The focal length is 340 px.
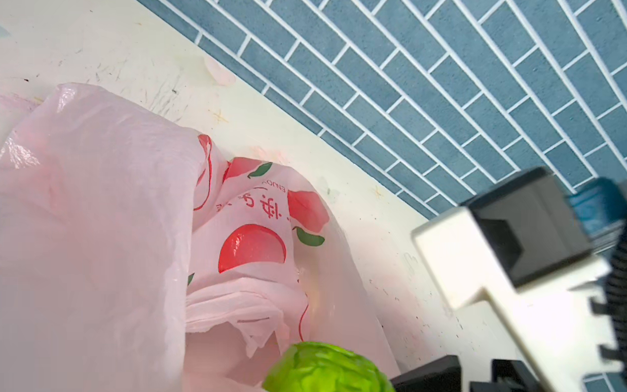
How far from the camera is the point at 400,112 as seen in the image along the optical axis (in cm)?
62.3

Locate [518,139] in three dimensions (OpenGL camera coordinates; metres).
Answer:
(0.359, 0.087, -0.660)

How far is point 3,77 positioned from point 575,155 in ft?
2.753

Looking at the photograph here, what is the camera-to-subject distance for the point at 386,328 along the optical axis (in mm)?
446

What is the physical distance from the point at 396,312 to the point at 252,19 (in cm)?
44.7

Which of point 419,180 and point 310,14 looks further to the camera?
point 419,180

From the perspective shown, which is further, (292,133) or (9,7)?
(292,133)

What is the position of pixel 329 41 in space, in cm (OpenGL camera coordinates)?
(1.9, 21.0, -54.8)

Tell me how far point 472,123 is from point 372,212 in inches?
8.89

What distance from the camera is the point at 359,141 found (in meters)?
0.659

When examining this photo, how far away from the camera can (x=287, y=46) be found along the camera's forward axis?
1.804 ft

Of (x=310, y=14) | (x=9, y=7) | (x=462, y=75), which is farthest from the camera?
(x=462, y=75)

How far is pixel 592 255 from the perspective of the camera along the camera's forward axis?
94mm

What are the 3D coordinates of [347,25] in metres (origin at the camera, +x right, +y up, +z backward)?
(0.044, 0.225, -0.535)

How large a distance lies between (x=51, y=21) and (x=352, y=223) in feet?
1.418

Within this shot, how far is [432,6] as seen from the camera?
520mm

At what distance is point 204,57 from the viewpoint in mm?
514

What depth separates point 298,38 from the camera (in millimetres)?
544

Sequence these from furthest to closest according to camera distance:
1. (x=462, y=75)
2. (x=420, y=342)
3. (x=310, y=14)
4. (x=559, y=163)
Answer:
(x=559, y=163), (x=462, y=75), (x=310, y=14), (x=420, y=342)

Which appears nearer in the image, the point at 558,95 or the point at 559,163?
the point at 558,95

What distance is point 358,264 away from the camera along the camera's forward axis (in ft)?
1.591

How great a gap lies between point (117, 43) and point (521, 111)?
0.614 metres

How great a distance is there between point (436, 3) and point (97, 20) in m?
0.434
